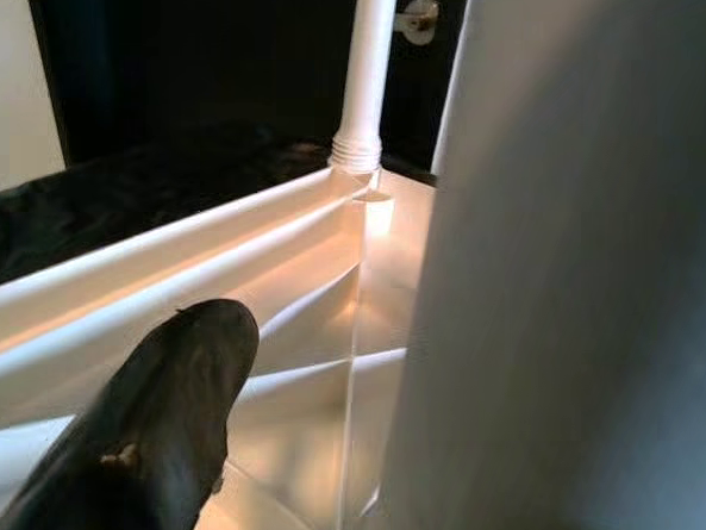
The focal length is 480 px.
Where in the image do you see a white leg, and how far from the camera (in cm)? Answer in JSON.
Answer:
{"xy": [567, 281], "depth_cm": 7.2}

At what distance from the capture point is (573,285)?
0.072 meters

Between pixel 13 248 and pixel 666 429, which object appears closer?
pixel 666 429

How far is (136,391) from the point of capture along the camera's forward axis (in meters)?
0.066

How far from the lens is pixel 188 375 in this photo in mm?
71

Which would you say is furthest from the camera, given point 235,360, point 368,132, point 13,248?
point 368,132

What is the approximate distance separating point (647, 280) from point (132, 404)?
71mm

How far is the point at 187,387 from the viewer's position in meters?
0.070

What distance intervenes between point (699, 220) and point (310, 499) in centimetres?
19.5

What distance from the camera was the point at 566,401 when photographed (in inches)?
2.87

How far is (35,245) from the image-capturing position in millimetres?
361

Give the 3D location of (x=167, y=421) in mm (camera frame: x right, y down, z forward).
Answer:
(-25, 21, 64)

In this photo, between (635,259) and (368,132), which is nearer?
(635,259)

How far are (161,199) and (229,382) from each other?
1.368ft

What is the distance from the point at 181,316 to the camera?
0.085 metres

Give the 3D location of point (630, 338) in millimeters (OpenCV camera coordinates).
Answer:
(38, 10, 65)

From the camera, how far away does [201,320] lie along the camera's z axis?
0.083 m
